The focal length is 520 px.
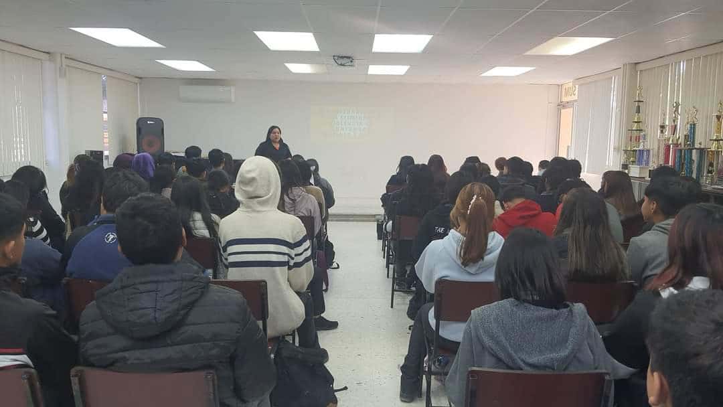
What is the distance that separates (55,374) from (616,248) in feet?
7.50

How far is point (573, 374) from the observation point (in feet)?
4.84

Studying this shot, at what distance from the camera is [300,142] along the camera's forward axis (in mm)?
10516

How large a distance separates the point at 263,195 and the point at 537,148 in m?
9.11

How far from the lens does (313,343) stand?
9.48ft

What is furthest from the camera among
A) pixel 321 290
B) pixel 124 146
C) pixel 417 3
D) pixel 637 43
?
pixel 124 146

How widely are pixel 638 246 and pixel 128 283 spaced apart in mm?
2291

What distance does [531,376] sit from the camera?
1476 millimetres

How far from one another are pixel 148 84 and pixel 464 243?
9461mm

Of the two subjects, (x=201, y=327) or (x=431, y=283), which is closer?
(x=201, y=327)

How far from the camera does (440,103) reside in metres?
10.5

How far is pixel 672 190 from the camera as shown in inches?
106

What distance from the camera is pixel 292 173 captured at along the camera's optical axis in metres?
4.25

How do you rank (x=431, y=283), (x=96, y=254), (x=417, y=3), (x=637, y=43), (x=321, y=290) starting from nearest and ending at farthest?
(x=96, y=254) → (x=431, y=283) → (x=321, y=290) → (x=417, y=3) → (x=637, y=43)

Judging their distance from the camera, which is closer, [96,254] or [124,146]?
[96,254]

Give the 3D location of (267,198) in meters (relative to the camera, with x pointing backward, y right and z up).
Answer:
(-2.61, -0.47, 0.03)

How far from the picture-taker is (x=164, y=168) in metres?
4.22

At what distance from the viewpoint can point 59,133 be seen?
7480 mm

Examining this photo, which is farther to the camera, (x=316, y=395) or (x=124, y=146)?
(x=124, y=146)

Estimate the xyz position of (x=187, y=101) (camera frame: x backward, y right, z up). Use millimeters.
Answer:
(-10328, -3452, 2028)

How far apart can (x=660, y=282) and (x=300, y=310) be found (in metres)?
1.58

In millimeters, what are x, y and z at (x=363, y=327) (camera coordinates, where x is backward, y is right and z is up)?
(-4043, 13, -966)

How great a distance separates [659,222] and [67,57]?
786 cm
